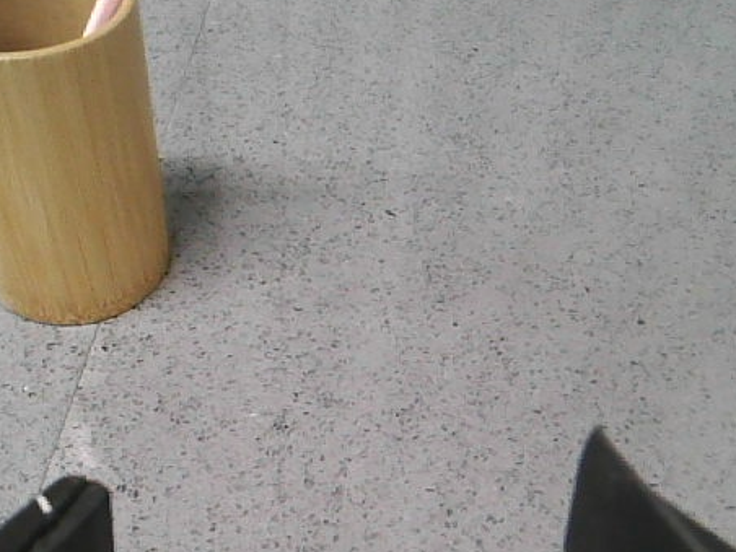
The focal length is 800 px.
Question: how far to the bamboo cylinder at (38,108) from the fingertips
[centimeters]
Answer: Approx. 20.2 centimeters.

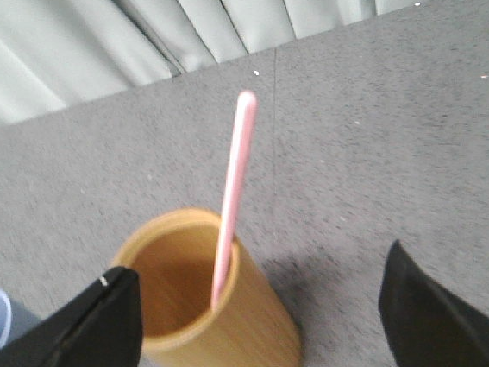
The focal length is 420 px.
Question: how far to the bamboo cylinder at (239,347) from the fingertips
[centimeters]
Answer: Approx. 13.7 centimeters.

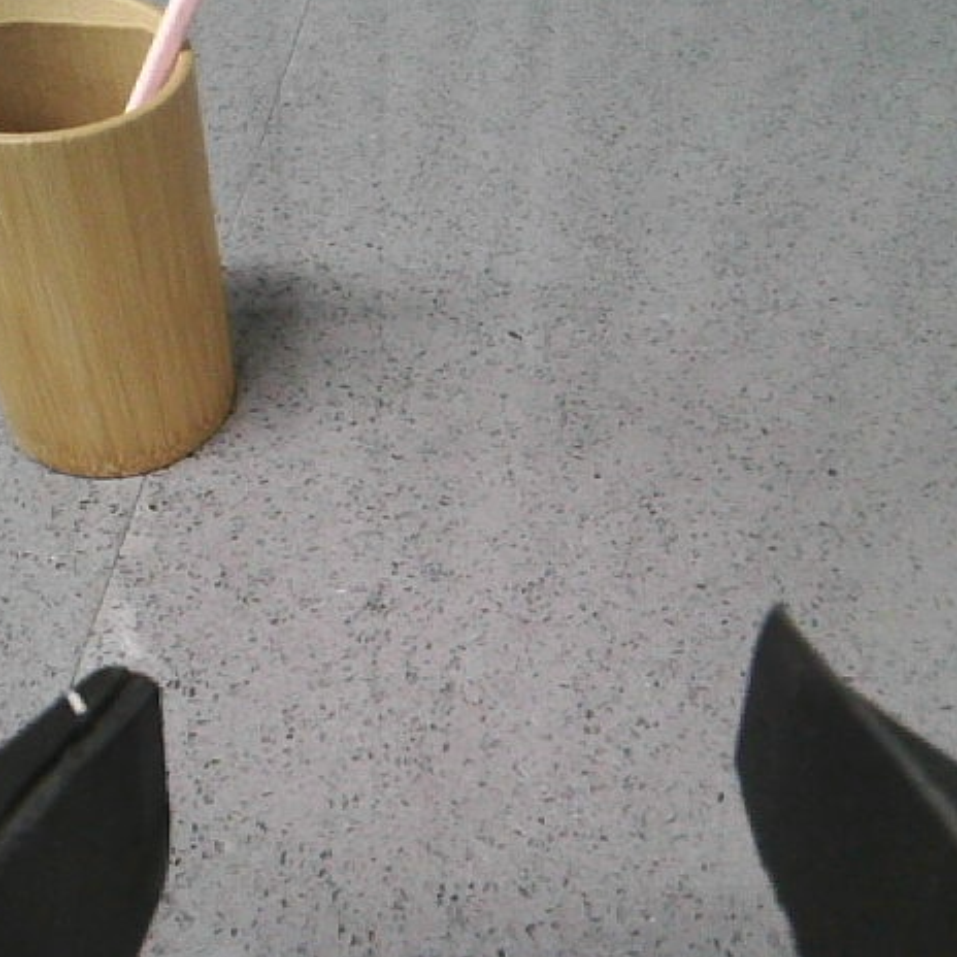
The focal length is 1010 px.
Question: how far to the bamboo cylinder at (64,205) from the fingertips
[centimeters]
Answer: Approx. 20.2 centimeters.

